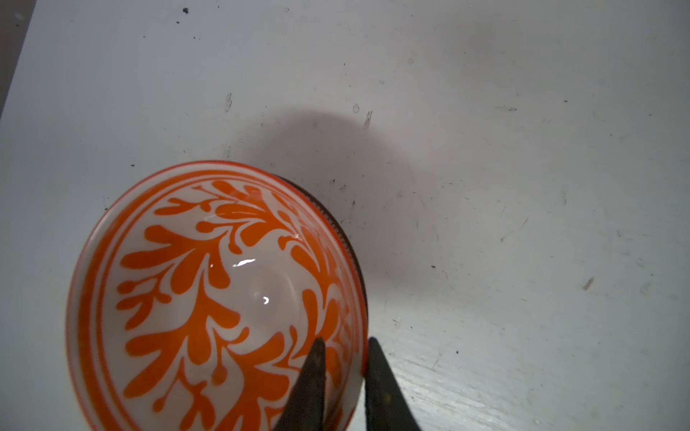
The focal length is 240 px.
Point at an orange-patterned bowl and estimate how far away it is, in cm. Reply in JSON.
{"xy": [210, 298], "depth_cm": 12.3}
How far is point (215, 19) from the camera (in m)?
0.174
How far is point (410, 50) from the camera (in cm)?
15.7
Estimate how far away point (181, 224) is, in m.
0.110
